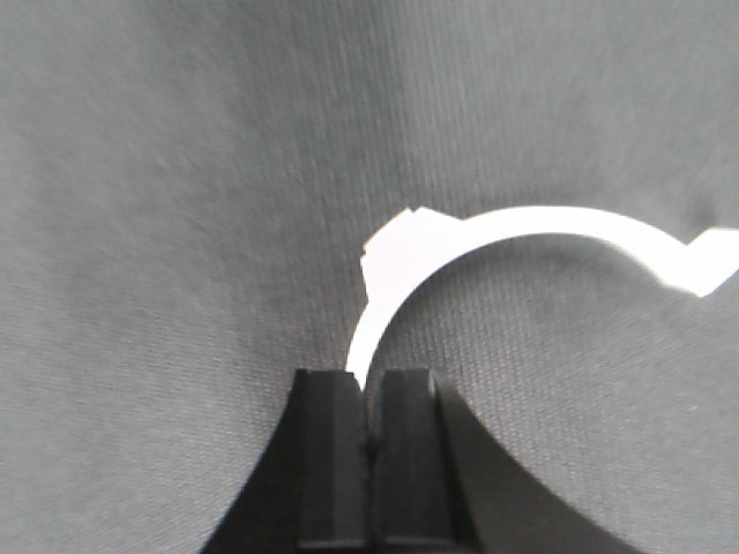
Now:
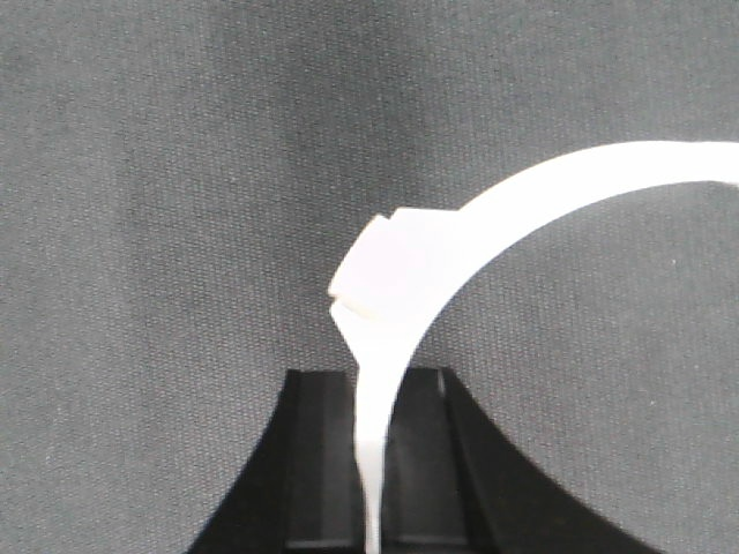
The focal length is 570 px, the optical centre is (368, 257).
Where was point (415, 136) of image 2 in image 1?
[384, 97]
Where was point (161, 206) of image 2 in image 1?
[69, 205]
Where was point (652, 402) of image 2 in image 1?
[692, 407]
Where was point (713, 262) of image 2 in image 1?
out of view
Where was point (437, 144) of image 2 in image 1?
[413, 106]
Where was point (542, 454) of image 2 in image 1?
[560, 476]
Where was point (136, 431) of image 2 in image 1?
[71, 480]
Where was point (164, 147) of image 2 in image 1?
[65, 130]
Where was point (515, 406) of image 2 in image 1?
[526, 423]
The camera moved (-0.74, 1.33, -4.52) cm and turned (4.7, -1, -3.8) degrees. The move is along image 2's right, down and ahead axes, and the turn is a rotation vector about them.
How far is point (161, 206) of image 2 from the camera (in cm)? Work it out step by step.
In image 1: (69, 205)
Lens distortion: small
Without the rotation = (69, 205) rotated by (-4.7, 1, 3.8) degrees = (86, 233)
Disparity in x = 86 - 161 = -75 px
Pixels from centre = 86 - 368 = -282 px
Depth = (focal length * move right - pixels from centre * move ahead) / disparity = (570 * (-0.74) - (-282) * (-4.52)) / (-75) = (-421.8 - 1274.64) / (-75) = -1696.44 / (-75) = 22.6 cm
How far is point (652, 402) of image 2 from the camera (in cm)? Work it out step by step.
In image 1: (692, 407)
Lens distortion: small
Without the rotation = (692, 407) rotated by (-4.7, 1, 3.8) degrees = (702, 483)
Disparity in y = 483 - 402 = 81 px
Pixels from centre = 483 - 257 = 226 px
Depth = (focal length * move down - pixels from centre * move ahead) / disparity = (570 * 1.33 - 226 * (-4.52)) / 81 = (758.1 - (-1021.52)) / 81 = 1779.62 / 81 = 22.0 cm
